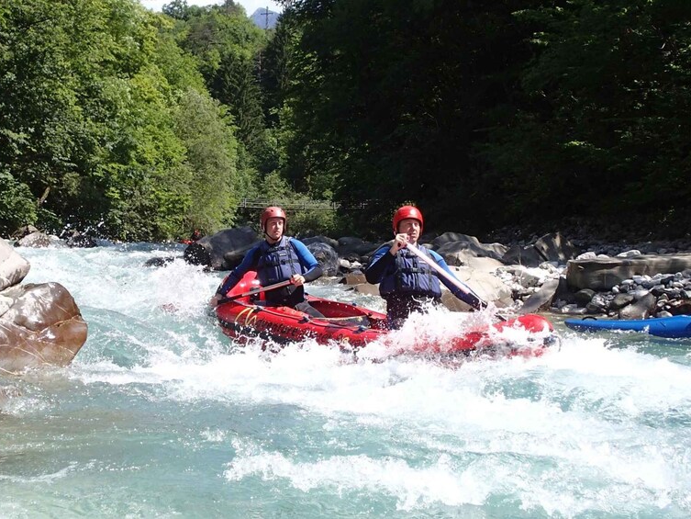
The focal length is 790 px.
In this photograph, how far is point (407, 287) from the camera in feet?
21.3

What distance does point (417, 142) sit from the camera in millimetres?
19320

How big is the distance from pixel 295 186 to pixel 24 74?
32.0 m

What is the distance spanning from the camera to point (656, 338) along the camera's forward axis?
8.32m

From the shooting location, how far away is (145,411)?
197 inches

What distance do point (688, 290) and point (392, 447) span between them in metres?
6.48

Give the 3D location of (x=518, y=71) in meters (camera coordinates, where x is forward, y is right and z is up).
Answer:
(17.58, 3.80, 4.13)

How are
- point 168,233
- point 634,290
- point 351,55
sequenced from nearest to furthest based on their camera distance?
1. point 634,290
2. point 351,55
3. point 168,233

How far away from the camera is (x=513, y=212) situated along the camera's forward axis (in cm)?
1727

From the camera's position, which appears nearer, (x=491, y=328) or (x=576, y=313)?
(x=491, y=328)

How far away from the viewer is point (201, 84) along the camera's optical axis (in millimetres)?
43268

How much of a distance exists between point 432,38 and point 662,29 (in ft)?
21.6

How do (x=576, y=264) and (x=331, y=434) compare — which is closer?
(x=331, y=434)

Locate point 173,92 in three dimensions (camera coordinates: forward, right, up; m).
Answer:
(33.91, -7.46, 7.26)

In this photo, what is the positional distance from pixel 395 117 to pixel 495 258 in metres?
8.47

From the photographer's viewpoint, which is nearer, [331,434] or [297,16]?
[331,434]

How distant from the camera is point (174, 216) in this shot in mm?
27681

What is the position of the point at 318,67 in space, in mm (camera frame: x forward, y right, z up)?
(22431, -762, 5456)

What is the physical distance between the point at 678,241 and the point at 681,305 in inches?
175

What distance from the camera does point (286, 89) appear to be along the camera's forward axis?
2355 cm

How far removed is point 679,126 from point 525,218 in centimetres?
458

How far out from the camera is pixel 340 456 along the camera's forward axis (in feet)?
13.7

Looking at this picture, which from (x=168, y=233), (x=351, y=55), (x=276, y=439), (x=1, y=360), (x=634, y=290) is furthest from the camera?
(x=168, y=233)
